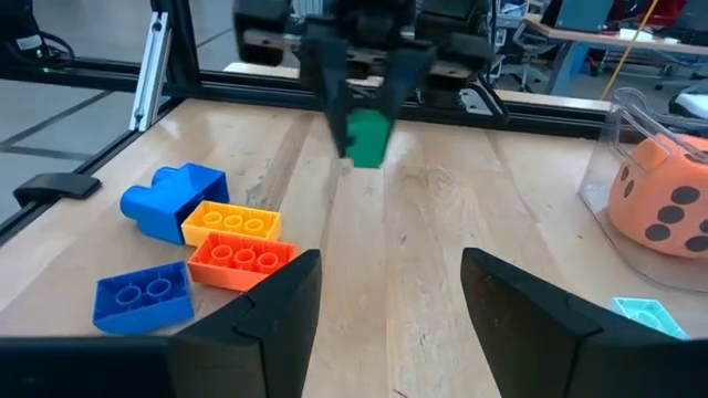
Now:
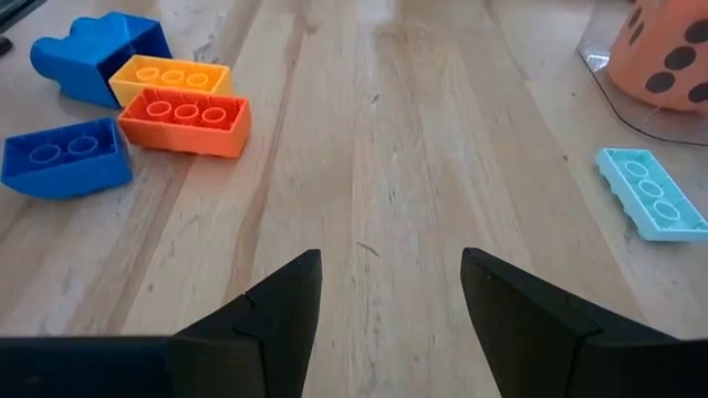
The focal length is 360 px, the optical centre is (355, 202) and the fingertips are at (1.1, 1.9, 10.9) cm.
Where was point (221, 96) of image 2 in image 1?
[274, 242]
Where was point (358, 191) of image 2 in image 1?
[392, 334]
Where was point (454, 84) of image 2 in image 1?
[472, 226]
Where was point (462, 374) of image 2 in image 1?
out of view
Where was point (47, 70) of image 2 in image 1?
[132, 213]
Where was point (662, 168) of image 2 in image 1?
[672, 319]
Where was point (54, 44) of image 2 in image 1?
[142, 192]
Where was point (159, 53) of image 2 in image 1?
[222, 199]
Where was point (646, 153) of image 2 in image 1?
[655, 303]
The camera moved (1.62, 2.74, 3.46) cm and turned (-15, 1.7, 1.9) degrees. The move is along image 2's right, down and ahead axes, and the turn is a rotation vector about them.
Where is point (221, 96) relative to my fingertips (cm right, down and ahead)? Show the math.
Match in image 1: (274, 242)
Lens distortion: small
With the camera's turn undone = (274, 242) rotated by (15, -1.7, -1.9) degrees = (262, 150)
Shift in y = 150 - 96 = 54 px
Pixels from centre = 150 - 202 = -52 px
Depth = (focal length * move down - pixels from centre * move ahead) / shift = (360 * 2.74 - (-52) * 3.46) / 54 = (986.4 - (-179.92)) / 54 = 1166.32 / 54 = 21.6 cm
Right of the camera = (x - centre x) * depth / focal length = (221 - 355) * 21.6 / 360 = -8.0 cm
Down from the camera = (y - centre y) * depth / focal length = (96 - 202) * 21.6 / 360 = -6.4 cm
From the fingertips = (right, down, depth) - fingertips = (-8.0, -6.4, 21.6) - (1.1, 1.9, 10.9) = (-9.1, -8.3, 10.7) cm
Between the fingers? no
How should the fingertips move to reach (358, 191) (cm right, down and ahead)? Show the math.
Match in image 1: (392, 334)
Lens distortion: small
With the camera's turn undone = (392, 334) rotated by (15, -1.7, -1.9) degrees = (382, 233)
Shift in y = 233 - 191 = 42 px
Pixels from centre = 233 - 202 = 31 px
Depth = (focal length * move down - pixels from centre * move ahead) / shift = (360 * 2.74 - 31 * 3.46) / 42 = (986.4 - 107.26) / 42 = 879.14 / 42 = 20.9 cm
Right of the camera = (x - centre x) * depth / focal length = (358 - 355) * 20.9 / 360 = 0.2 cm
Down from the camera = (y - centre y) * depth / focal length = (191 - 202) * 20.9 / 360 = -0.6 cm
From the fingertips = (right, down, depth) - fingertips = (0.2, -0.6, 20.9) - (1.1, 1.9, 10.9) = (-0.9, -2.5, 10.0) cm
Between the fingers? no
